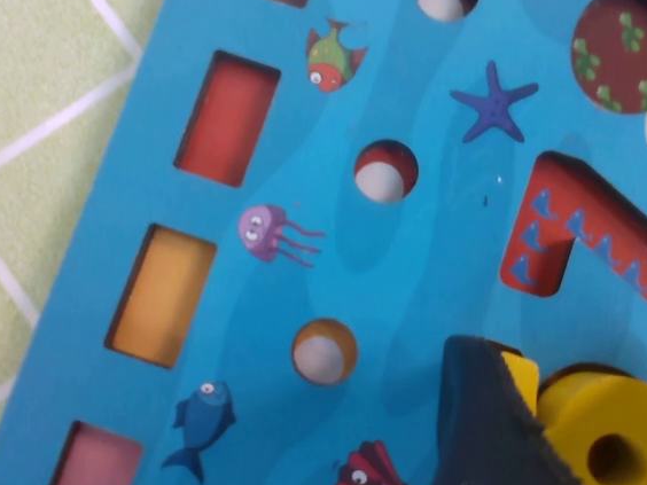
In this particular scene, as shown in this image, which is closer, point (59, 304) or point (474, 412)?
point (474, 412)

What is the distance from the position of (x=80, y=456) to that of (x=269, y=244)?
5.3cm

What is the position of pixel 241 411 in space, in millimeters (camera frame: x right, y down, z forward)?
(-15, 31, 129)

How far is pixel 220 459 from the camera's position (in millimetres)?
128

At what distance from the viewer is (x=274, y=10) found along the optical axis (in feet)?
0.463

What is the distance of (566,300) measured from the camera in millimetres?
130

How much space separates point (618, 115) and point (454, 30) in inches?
1.41

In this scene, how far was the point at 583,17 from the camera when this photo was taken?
141 millimetres

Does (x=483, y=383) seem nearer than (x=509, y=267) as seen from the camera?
Yes

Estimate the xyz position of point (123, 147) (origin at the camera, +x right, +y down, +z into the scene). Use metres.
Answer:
(-0.039, -0.019, 0.138)

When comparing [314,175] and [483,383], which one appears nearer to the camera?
[483,383]

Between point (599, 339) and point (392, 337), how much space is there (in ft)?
0.125

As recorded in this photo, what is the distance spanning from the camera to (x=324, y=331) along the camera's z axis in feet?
0.435

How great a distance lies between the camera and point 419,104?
5.38 inches

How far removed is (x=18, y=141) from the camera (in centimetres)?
15.3

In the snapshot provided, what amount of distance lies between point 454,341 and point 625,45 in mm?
72

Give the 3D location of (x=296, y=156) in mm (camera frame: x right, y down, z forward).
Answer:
(-5, -17, 136)

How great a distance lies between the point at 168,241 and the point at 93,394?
1.25 inches

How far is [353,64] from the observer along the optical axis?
138 mm

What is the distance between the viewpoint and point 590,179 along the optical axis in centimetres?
13.6

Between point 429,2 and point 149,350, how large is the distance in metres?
0.089
